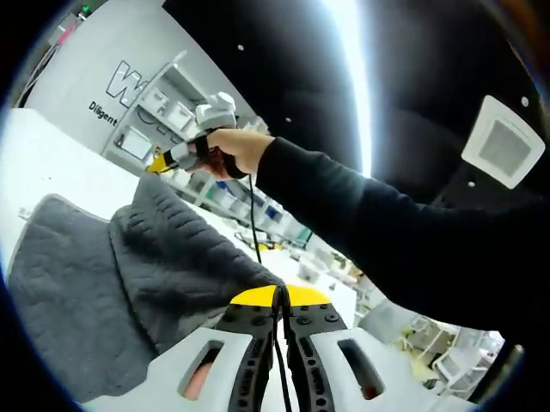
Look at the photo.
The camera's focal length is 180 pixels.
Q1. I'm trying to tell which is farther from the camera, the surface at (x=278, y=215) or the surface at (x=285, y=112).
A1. The farther one is the surface at (x=278, y=215).

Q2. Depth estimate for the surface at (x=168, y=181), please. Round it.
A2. It's 7 ft away.

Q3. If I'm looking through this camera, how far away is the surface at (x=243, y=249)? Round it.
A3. Around 3 ft.

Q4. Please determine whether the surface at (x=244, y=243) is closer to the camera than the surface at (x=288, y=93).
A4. yep

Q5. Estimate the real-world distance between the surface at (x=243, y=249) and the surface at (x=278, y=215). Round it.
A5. They're about 12 ft apart.

